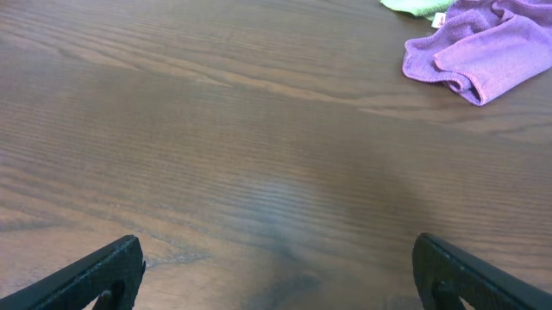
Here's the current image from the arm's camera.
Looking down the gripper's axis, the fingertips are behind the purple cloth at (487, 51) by 30.0 cm.
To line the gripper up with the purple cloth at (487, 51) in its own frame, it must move 4.4 cm up.
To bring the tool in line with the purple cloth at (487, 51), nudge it right.
